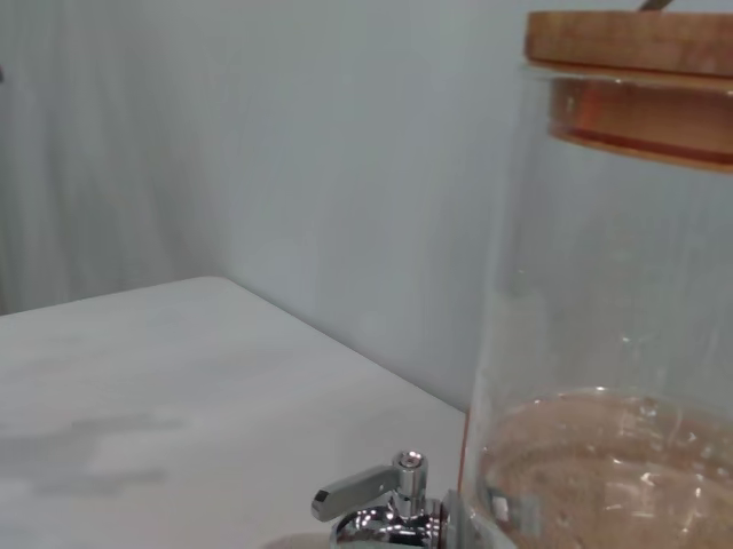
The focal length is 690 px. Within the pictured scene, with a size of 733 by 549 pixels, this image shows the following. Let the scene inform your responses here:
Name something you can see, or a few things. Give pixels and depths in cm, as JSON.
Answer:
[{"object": "faucet", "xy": [381, 508], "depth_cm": 26.9}]

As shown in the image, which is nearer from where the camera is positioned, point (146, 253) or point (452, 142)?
point (452, 142)

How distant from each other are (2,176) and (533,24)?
155.5cm

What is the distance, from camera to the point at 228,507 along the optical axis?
473 mm

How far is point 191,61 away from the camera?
32.86 inches

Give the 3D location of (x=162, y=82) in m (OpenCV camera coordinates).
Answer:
(-0.273, -0.249, 0.899)

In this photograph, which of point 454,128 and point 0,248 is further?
point 0,248

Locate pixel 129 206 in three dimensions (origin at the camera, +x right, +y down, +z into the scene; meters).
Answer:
(-0.368, -0.105, 1.051)

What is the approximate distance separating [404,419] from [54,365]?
0.33m

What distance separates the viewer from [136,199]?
102.9 cm

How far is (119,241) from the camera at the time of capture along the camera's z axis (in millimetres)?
1110

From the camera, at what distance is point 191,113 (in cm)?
85.9

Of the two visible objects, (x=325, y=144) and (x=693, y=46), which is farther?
(x=325, y=144)

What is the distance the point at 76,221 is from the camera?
1231mm

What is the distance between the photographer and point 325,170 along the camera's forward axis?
0.69m

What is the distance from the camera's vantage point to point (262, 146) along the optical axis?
76.0 centimetres

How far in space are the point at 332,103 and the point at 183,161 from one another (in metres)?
0.32

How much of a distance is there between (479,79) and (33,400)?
44.8cm
